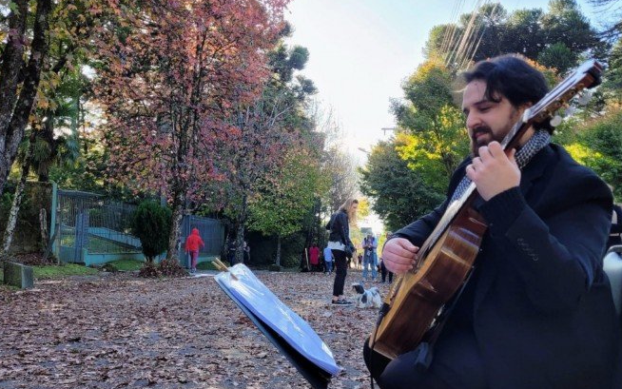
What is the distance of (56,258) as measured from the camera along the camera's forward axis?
792 inches

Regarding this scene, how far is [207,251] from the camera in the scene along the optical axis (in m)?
33.0

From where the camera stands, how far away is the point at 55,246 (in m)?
20.4

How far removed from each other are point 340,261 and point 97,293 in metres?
5.74

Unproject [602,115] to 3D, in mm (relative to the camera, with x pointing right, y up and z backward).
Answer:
(12950, 3498, -23841)

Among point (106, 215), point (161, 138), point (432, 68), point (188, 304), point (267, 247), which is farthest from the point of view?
point (267, 247)

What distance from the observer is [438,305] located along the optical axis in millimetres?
1698

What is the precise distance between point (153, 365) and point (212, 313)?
416 cm

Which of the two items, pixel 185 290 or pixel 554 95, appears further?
pixel 185 290

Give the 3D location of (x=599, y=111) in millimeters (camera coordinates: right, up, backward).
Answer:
(16439, 4701, -30569)

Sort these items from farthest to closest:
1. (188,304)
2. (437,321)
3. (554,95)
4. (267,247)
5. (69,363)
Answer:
(267,247), (188,304), (69,363), (437,321), (554,95)

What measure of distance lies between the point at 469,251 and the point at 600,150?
848 inches

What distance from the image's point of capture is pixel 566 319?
1.52m

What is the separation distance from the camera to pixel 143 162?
20298 millimetres

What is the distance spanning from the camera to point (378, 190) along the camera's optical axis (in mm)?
34462

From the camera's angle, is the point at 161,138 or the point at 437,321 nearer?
the point at 437,321

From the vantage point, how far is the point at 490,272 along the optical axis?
1683 mm

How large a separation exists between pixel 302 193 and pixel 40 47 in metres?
21.7

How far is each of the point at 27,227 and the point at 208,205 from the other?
11.4m

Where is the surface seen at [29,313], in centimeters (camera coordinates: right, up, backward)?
(-459, -194, -863)

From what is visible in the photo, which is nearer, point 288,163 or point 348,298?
point 348,298

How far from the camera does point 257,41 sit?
19291mm

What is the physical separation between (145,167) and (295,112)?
18523 millimetres
